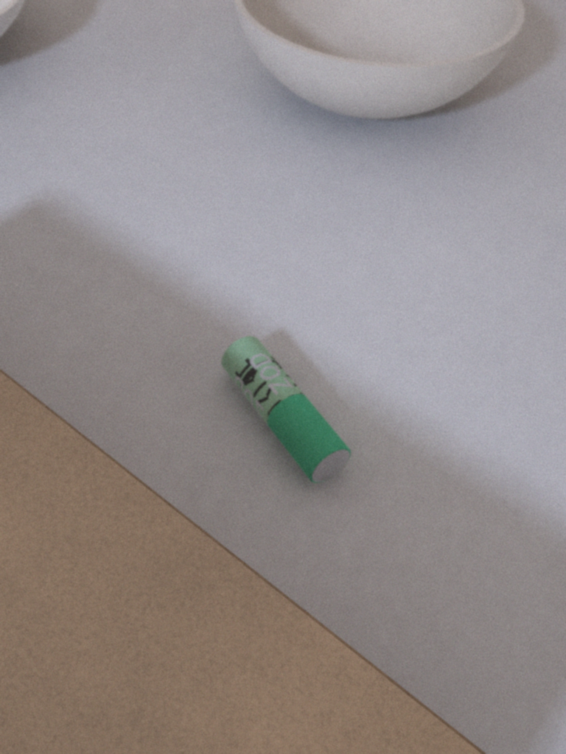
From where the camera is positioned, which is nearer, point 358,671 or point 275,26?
point 358,671

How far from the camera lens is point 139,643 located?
12.6 cm

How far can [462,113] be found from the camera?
1.160ft

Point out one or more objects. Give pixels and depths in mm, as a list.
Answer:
- bowl (380,43): 384 mm

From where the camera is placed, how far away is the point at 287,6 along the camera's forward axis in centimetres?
37.1

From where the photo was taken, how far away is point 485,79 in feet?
1.228

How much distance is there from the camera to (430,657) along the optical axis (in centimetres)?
18.9

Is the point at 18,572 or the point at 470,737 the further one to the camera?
the point at 470,737

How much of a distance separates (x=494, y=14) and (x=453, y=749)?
0.331 meters

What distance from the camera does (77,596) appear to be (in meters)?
0.131

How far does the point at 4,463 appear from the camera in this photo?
0.486 ft

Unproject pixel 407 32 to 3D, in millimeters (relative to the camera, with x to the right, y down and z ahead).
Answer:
(62, -172, 382)

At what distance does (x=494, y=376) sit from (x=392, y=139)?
13.8 cm

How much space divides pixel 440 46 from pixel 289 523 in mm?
269

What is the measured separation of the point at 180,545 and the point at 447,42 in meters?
0.317

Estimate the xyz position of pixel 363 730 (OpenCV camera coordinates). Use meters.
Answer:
(0.013, 0.055, 0.119)

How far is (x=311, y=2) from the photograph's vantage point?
37.8 cm
